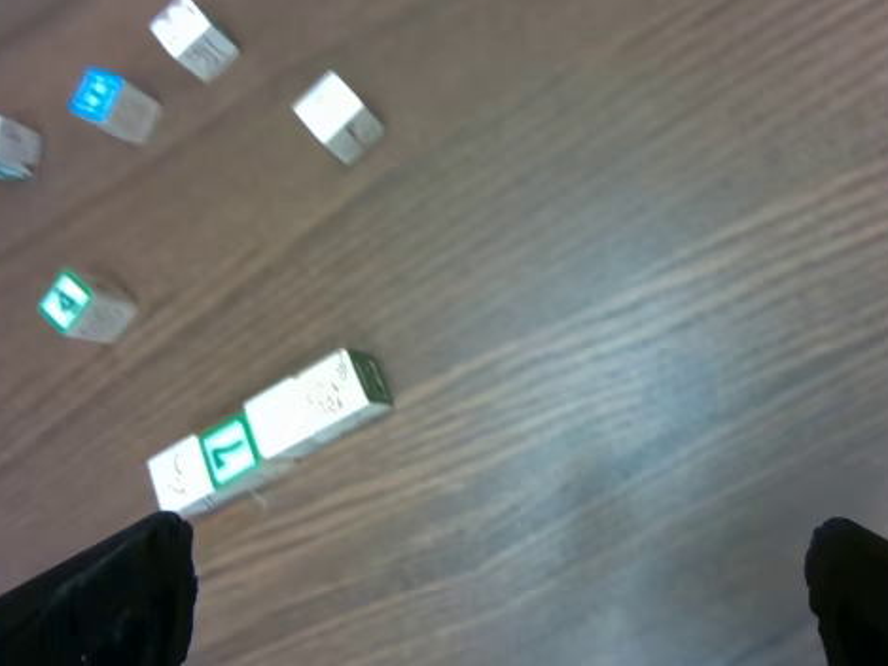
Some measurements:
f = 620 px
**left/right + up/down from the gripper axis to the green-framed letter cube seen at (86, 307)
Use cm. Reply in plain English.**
The gripper should go 23.7 cm left and 6.0 cm down.

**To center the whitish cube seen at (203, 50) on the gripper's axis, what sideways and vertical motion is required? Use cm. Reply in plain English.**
Aligning the claw with the whitish cube seen at (203, 50) in the end effector's frame takes 18.8 cm left and 6.8 cm up.

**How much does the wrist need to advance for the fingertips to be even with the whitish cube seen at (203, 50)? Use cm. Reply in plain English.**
About 32.4 cm, forward only.

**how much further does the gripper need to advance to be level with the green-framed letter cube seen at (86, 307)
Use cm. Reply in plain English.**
Around 23.3 cm to go.

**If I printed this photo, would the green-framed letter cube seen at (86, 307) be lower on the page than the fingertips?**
No.

